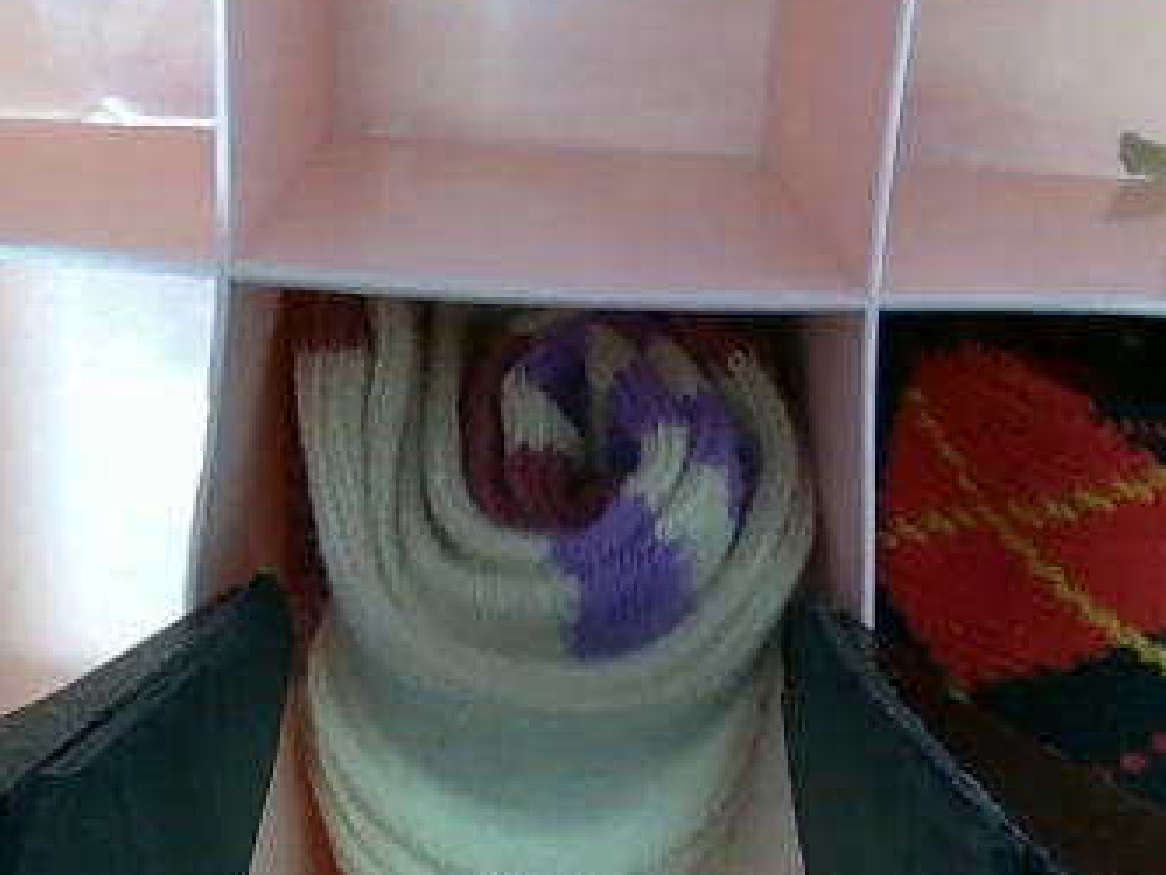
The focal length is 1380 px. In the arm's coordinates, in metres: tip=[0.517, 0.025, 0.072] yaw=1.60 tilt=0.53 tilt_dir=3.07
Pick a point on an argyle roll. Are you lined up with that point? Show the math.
Argyle roll: pixel (1094, 477)
Where the gripper would land: (525, 622)
Offset right in the image ≈ 0.059 m
Offset up in the image ≈ 0.018 m
Image right, in the arm's axes = (cos(yaw), sin(yaw)) = (cos(1.60), sin(1.60)) = (-0.029, 1.000)
Image up, in the arm's axes = (-sin(yaw), cos(yaw)) = (-1.000, -0.029)
Move = offset right × image right + offset up × image up = 0.059 × (-0.029, 1.000) + 0.018 × (-1.000, -0.029) = (-0.020, 0.058) m
Goal = tip + move = (0.517, 0.025) + (-0.020, 0.058) = (0.497, 0.083) m
Length of the move = √((-0.020)² + 0.058²) = 0.061 m
Lined up (within 0.02 m)? 0.061 ≥ 0.02, so no
